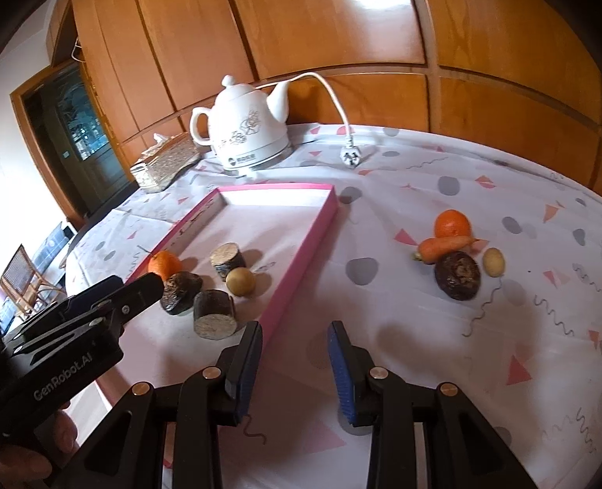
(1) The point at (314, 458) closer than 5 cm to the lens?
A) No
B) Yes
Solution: A
